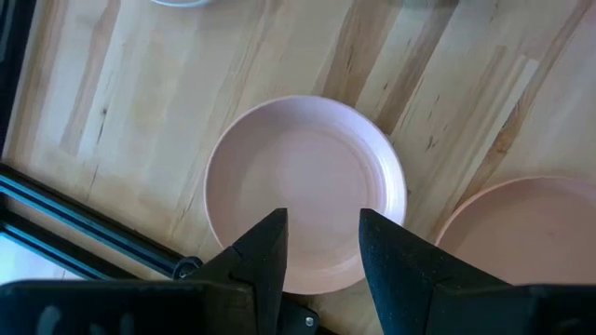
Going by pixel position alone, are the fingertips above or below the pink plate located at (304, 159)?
Below
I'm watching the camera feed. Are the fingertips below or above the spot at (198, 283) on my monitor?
Above
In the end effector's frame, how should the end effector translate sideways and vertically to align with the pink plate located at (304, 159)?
0.6 centimeters left; 4.1 centimeters down
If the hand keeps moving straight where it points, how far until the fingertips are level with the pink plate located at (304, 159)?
About 19.9 centimeters
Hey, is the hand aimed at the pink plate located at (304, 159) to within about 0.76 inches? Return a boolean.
False
